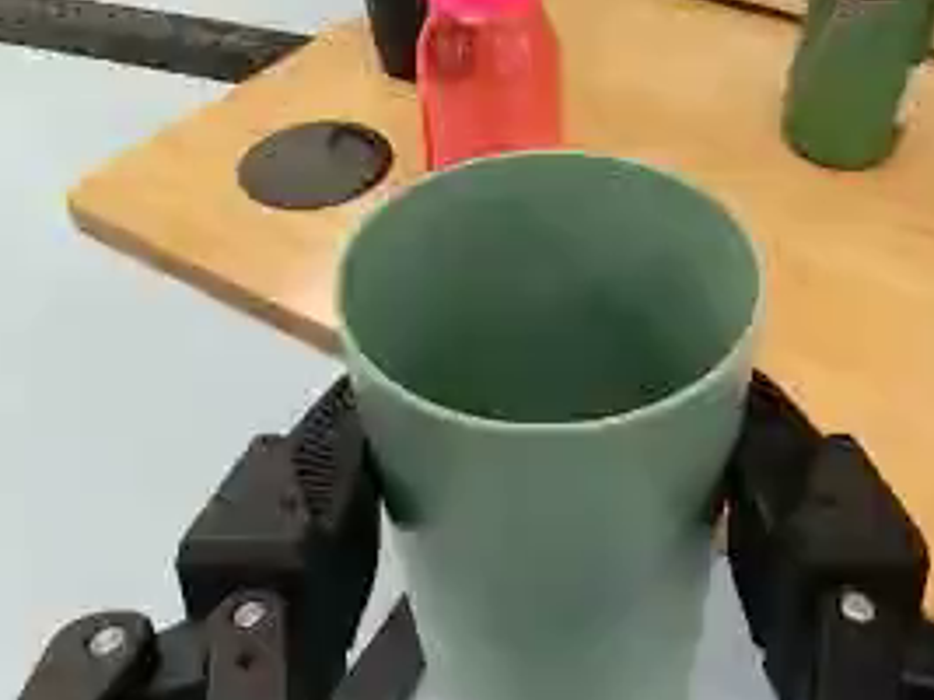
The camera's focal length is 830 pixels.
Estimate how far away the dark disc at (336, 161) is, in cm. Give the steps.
True size ≈ 8.7 cm
Edge pixels: (241, 180), (388, 151)
Size in pixels = √((388 − 241)² + (180 − 151)²) = 150 px
Depth = focal length × true size ÷ size in pixels = 830 × 8.7 ÷ 150 = 48.1 cm
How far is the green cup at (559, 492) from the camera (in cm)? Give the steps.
True size ≈ 6.2 cm
Edge pixels: (375, 457), (711, 521)
Size in pixels = √((711 − 375)² + (521 − 457)²) = 342 px
Depth = focal length × true size ÷ size in pixels = 830 × 6.2 ÷ 342 = 15.0 cm
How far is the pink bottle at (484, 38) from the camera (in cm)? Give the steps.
True size ≈ 5.9 cm
Edge pixels: (416, 44), (552, 34)
Size in pixels = √((552 − 416)² + (44 − 34)²) = 136 px
Depth = focal length × true size ÷ size in pixels = 830 × 5.9 ÷ 136 = 36.0 cm
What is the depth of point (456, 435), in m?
0.13
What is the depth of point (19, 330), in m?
1.29
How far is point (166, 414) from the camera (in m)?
1.17
